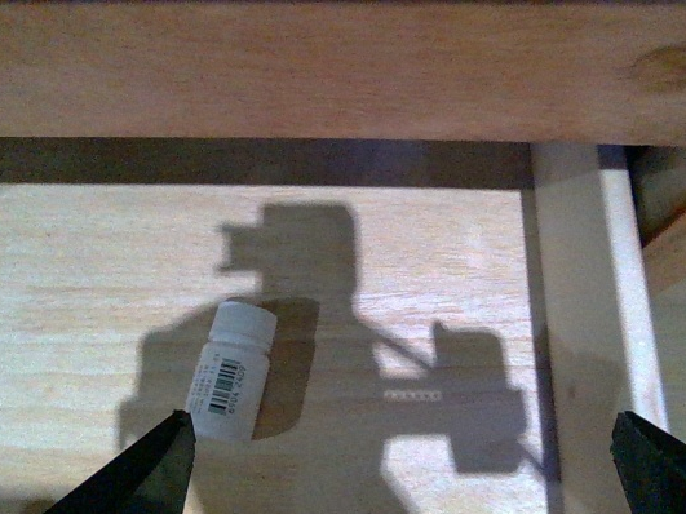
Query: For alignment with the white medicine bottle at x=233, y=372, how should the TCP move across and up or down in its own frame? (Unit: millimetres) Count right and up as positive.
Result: -60, -56
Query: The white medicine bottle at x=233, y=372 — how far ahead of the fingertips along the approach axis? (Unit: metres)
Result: 0.096
